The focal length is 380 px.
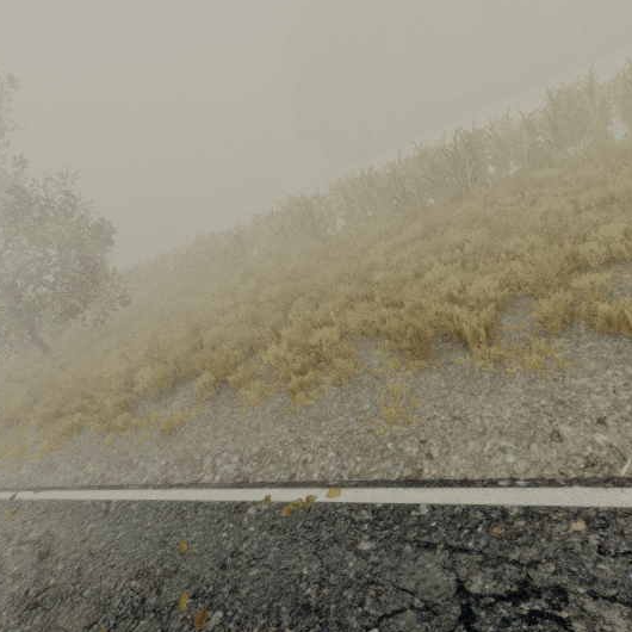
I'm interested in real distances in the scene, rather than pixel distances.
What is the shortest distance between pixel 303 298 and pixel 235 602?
277 inches

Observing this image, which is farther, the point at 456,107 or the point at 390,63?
the point at 390,63

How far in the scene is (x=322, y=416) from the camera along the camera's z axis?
527cm

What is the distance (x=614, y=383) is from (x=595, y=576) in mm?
2025

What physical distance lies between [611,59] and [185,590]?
34.5 meters

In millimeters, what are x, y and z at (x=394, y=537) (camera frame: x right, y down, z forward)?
(641, 1828, 3192)

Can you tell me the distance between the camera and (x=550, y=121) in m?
9.50

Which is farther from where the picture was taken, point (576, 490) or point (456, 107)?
point (456, 107)

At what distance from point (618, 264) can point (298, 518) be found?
221 inches

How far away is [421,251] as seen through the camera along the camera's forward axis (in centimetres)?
830

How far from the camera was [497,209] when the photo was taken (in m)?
8.89

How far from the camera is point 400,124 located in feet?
112

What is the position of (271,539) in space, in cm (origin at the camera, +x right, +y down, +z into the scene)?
(-43, 214, 368)

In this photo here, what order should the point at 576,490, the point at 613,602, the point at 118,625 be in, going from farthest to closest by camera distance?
the point at 118,625
the point at 576,490
the point at 613,602

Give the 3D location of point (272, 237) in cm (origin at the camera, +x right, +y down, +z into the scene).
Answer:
(-187, -332, 1613)

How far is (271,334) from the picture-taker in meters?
8.44

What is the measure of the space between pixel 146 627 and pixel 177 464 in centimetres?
250

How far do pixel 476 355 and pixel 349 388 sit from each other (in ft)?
5.82

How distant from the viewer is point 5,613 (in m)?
4.29

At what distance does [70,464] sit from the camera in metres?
7.34

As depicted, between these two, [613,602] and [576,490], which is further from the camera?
[576,490]

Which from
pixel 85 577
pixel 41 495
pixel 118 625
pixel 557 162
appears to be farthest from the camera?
pixel 557 162
